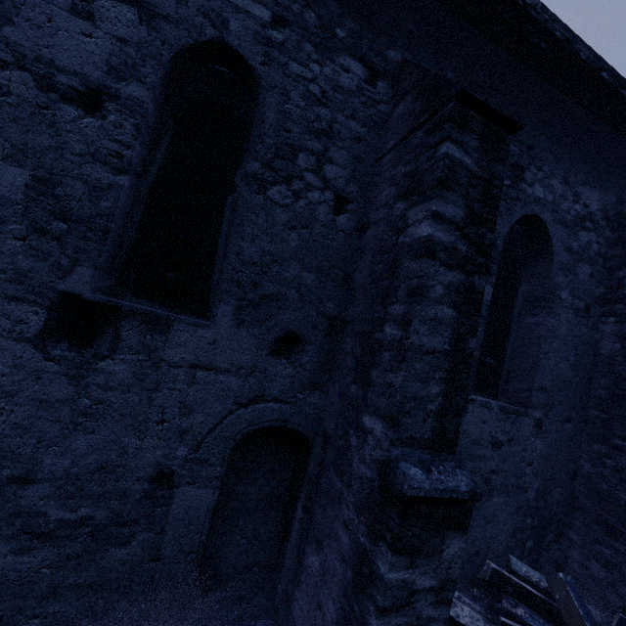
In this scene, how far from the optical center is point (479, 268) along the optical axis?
2498mm

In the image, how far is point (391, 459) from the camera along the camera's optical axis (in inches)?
84.3

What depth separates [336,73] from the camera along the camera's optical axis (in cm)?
335

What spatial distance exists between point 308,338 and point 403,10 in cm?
393

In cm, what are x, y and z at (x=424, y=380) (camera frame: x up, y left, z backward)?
(-50, -82, -230)

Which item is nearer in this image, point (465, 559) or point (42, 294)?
point (42, 294)

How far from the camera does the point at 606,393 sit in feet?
15.0

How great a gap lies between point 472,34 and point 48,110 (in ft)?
15.7

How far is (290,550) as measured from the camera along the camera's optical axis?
3.21 meters

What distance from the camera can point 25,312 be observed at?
2508 millimetres

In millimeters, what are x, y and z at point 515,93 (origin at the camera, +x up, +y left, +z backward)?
(2954, -2731, -4211)

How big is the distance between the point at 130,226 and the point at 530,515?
629cm

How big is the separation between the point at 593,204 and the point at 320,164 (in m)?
4.45

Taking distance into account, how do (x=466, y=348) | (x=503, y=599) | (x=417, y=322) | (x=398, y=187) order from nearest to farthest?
(x=417, y=322) → (x=466, y=348) → (x=398, y=187) → (x=503, y=599)

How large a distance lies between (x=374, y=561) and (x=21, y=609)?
2910 millimetres

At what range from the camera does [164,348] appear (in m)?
2.85

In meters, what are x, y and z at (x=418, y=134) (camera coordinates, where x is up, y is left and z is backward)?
(1.61, -0.95, -2.83)

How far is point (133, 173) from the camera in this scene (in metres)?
2.87

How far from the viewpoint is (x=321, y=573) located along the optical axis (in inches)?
102

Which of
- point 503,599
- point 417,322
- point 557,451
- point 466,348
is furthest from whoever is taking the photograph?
point 557,451

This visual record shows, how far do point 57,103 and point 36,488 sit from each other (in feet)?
10.3

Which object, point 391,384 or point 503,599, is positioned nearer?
point 391,384
